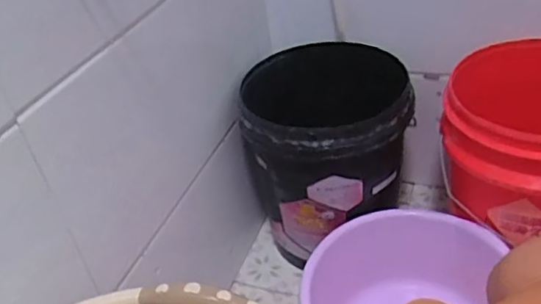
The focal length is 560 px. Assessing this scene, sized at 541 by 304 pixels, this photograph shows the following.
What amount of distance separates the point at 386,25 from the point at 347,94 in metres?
0.222

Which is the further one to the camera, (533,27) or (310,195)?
(533,27)

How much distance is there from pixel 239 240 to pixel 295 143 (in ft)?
1.191

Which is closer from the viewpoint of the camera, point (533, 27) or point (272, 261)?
point (272, 261)

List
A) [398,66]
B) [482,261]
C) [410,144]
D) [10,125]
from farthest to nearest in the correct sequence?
[410,144] → [398,66] → [482,261] → [10,125]

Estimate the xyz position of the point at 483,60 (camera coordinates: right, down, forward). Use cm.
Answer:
(37.8, -16.2, 99.9)

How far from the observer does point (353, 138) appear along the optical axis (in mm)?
917

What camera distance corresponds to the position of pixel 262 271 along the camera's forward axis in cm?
117.8

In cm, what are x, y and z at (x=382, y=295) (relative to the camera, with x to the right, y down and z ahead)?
(20.8, 26.7, 104.7)

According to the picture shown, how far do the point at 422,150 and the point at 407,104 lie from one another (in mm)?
339

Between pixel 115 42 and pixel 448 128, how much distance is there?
546 mm

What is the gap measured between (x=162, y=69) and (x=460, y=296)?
0.682 m

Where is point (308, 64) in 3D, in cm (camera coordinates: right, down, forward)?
(8.0, -18.6, 119.0)

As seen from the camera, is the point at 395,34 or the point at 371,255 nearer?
the point at 371,255

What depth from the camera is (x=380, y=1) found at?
4.088 feet

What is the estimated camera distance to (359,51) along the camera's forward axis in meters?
1.134

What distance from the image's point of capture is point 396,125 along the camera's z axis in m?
0.944

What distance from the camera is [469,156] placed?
35.41 inches

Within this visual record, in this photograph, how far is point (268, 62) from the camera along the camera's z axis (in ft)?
3.882

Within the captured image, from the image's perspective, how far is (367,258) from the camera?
102.6cm

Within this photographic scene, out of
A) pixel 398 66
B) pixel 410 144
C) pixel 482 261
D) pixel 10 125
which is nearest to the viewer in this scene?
pixel 10 125

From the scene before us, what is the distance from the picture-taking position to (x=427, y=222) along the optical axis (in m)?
0.999

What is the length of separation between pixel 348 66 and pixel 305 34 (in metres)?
0.218
